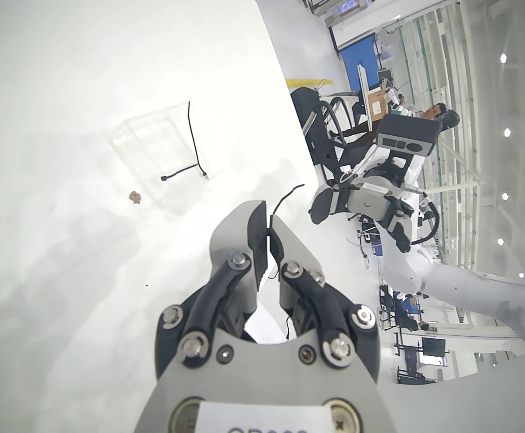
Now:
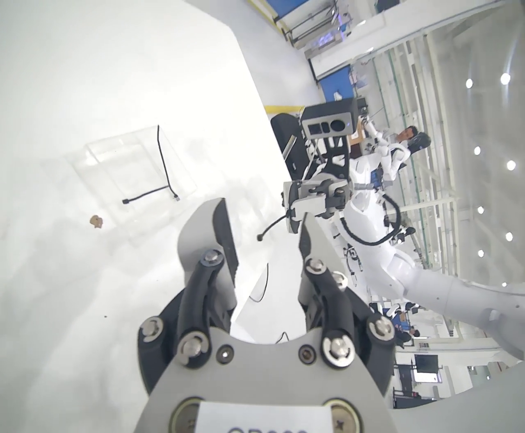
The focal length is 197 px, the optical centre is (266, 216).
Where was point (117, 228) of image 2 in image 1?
[154, 204]
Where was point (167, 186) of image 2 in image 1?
[197, 164]
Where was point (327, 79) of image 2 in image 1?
[349, 49]
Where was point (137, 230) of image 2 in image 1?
[170, 206]
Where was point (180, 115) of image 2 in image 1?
[206, 90]
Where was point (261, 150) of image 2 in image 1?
[283, 127]
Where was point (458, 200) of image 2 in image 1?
[482, 185]
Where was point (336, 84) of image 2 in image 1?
[359, 54]
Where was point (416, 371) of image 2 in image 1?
[421, 353]
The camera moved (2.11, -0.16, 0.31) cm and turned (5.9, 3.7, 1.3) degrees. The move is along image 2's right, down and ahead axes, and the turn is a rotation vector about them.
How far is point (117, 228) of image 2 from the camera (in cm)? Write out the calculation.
Match in image 1: (154, 204)
Lens distortion: too large to triangulate
Depth by eye ≈ 21.5 cm
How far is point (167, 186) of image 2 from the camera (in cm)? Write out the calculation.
Match in image 1: (197, 164)
Lens distortion: small
Corrected for the turn = (197, 164) rotated by (-5.9, -3.7, -1.3) degrees = (183, 186)
Disparity in x = 183 - 167 = 16 px
Pixels from centre = 183 - 266 = -83 px
Depth = (focal length × move right - pixels from centre × move ahead) / disparity = (197 × 2.11 - (-83) × 0.31) / 16 = (415.67 - (-25.73)) / 16 = 441.4 / 16 = 27.6 cm
